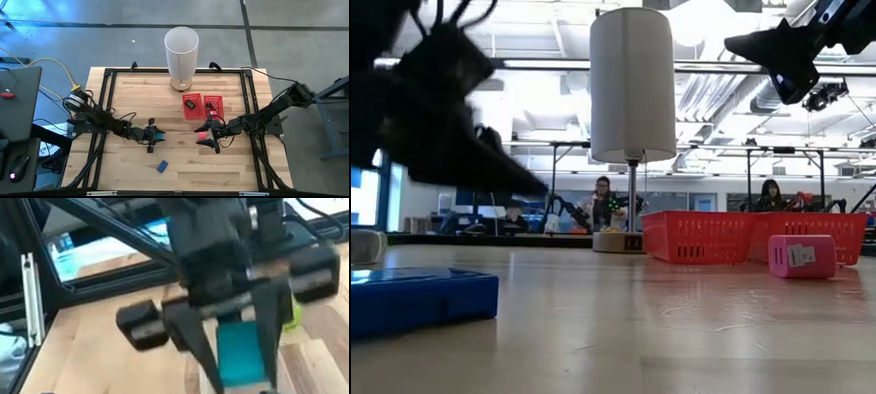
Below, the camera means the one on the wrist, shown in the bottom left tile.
width of the block at pixel x=244, y=354: 33 millimeters
